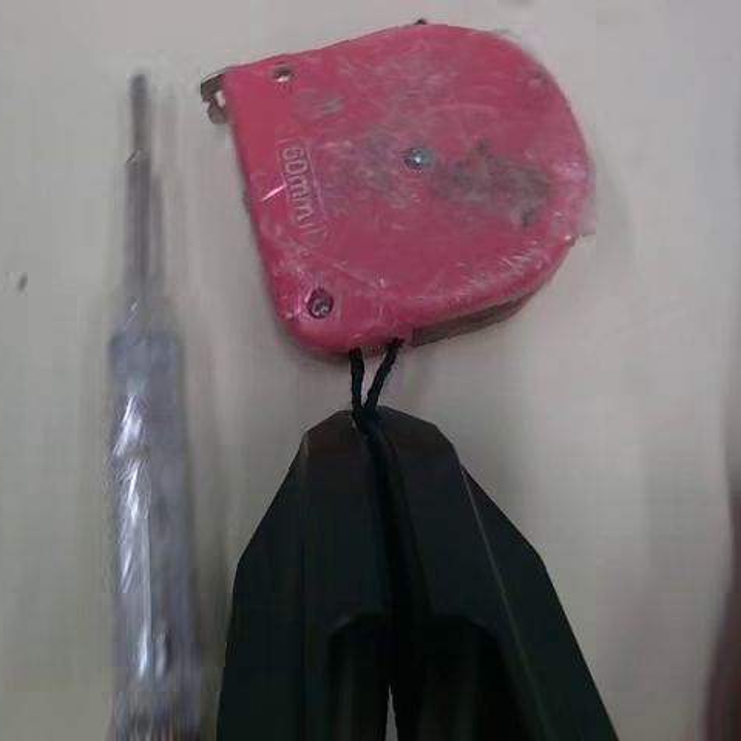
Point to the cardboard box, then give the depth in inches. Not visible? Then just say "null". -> null
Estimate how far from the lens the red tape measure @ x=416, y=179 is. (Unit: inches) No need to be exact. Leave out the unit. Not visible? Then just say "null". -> 4
